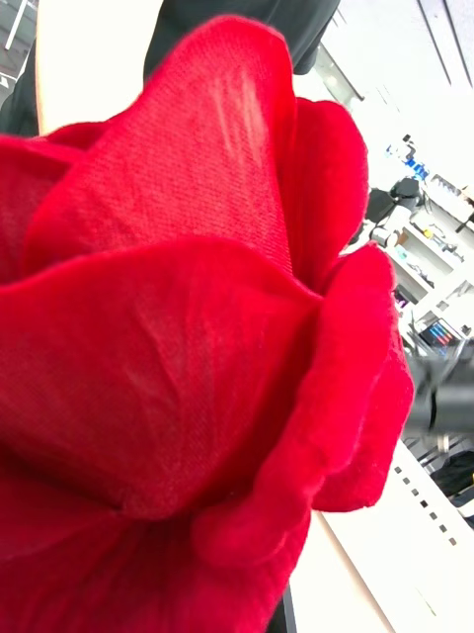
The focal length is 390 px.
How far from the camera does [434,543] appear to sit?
0.737 metres

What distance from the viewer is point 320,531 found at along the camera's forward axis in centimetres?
62.0

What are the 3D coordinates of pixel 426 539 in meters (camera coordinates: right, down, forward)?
(0.371, 0.433, 0.744)

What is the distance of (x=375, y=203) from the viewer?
214.3cm

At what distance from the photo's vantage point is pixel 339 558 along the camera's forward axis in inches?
23.70

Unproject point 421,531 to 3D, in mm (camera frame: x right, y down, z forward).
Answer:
(365, 422, 752)

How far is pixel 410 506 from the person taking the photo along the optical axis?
773 millimetres

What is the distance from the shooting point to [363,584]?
595mm

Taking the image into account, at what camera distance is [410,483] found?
0.788m

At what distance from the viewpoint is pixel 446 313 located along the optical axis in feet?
15.965

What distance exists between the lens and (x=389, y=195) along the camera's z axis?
2.081 metres

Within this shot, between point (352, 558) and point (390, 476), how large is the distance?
0.837 ft

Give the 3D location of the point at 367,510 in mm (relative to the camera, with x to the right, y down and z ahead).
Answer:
(255, 373, 739)
